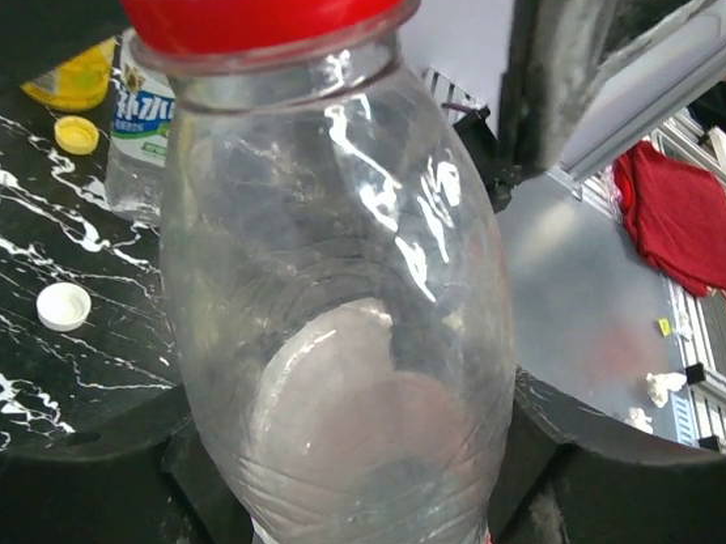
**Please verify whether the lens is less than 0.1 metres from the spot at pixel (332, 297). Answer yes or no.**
Yes.

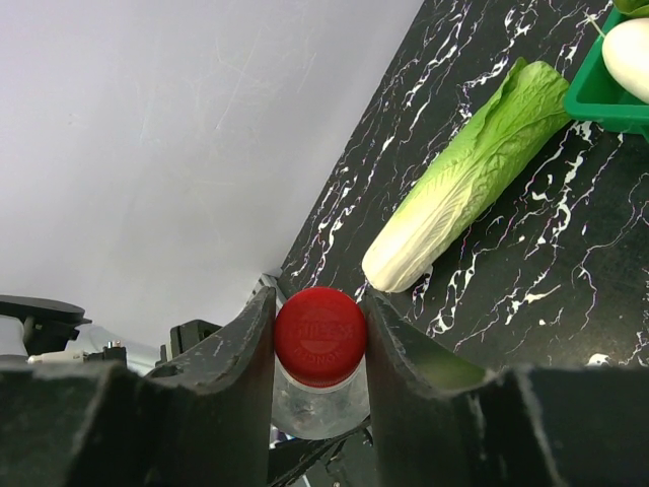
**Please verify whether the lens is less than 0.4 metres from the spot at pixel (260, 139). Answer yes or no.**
No.

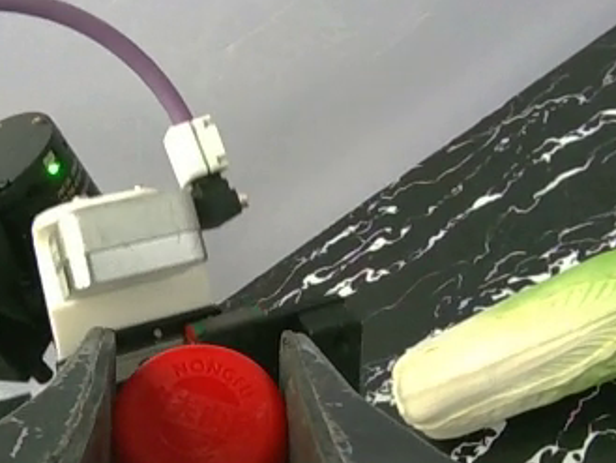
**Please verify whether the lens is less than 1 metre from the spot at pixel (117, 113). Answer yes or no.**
Yes.

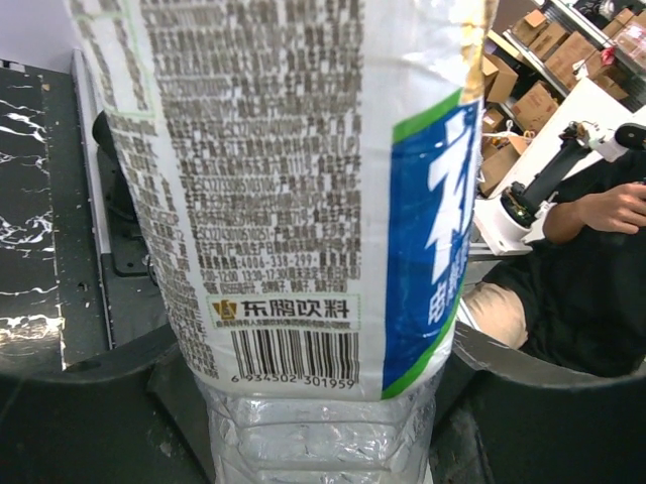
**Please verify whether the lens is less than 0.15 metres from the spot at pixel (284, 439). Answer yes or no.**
Yes.

